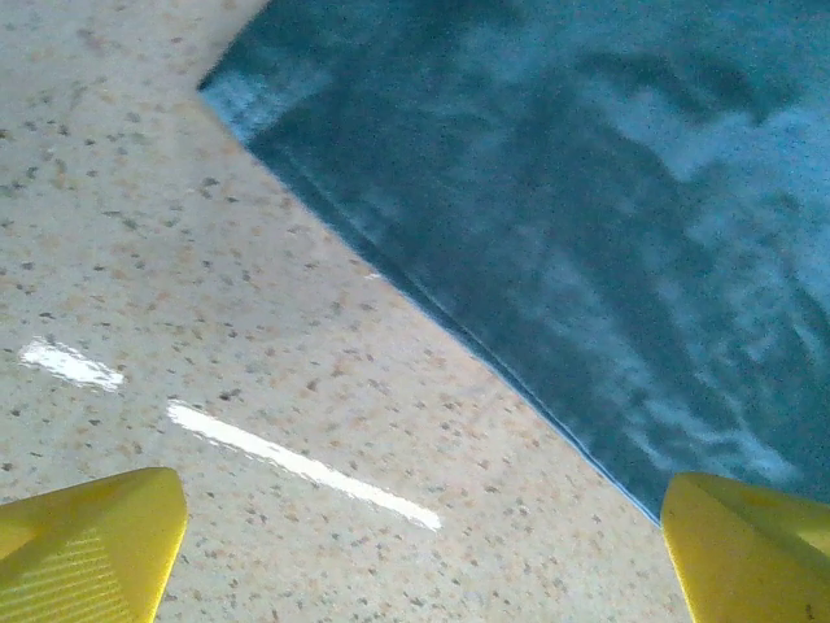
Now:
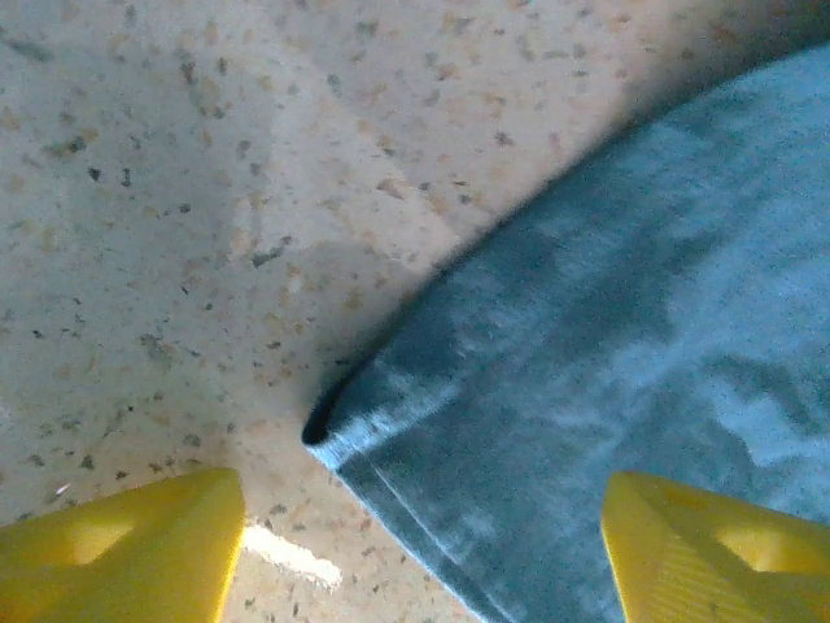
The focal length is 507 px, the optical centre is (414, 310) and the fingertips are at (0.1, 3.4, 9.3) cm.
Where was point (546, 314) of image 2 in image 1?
[392, 6]
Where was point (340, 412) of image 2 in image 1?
[221, 67]
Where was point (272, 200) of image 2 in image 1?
out of view
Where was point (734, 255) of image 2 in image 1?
out of view
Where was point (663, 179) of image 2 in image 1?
out of view
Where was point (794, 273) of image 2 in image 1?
out of view
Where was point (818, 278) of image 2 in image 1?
out of view
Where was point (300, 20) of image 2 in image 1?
out of view
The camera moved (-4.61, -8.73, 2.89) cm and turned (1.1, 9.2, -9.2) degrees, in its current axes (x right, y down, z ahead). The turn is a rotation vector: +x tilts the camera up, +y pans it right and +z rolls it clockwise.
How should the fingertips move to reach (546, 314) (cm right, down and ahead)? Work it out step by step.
In image 1: (392, 6)
Lens distortion: small
With the camera's turn undone = (392, 6) rotated by (-1.1, -9.2, 9.2) degrees = (359, 9)
Shift in y = 9 - 314 = -305 px
Pixels from centre = 9 - 310 = -301 px
Depth = (focal length · move down - pixels from centre · move ahead) / shift = (507 · (-8.73) - (-301) · 2.89) / (-305) = (-4426.11 - (-869.89)) / (-305) = -3556.22 / (-305) = 11.7 cm
Right of the camera = (x - centre x) · depth / focal length = (546 - 414) · 11.7 / 507 = 3.0 cm
Down from the camera = (y - centre y) · depth / focal length = (314 - 310) · 11.7 / 507 = 0.1 cm
From the fingertips = (right, down, depth) - fingertips = (3.0, 0.1, 11.7) - (0.1, 3.4, 9.3) = (2.9, -3.3, 2.4) cm
Between the fingers? no
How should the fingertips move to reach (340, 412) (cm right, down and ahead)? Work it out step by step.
In image 1: (221, 67)
Lens distortion: small
With the camera's turn undone = (221, 67) rotated by (-1.1, -9.2, 9.2) degrees = (169, 26)
Shift in y = 26 - 412 = -386 px
Pixels from centre = 26 - 310 = -284 px
Depth = (focal length · move down - pixels from centre · move ahead) / shift = (507 · (-8.73) - (-284) · 2.89) / (-386) = (-4426.11 - (-820.76)) / (-386) = -3605.35 / (-386) = 9.3 cm
Right of the camera = (x - centre x) · depth / focal length = (340 - 414) · 9.3 / 507 = -1.4 cm
Down from the camera = (y - centre y) · depth / focal length = (412 - 310) · 9.3 / 507 = 1.9 cm
From the fingertips = (right, down, depth) - fingertips = (-1.4, 1.9, 9.3) - (0.1, 3.4, 9.3) = (-1.5, -1.5, 0.0) cm
Between the fingers? maybe
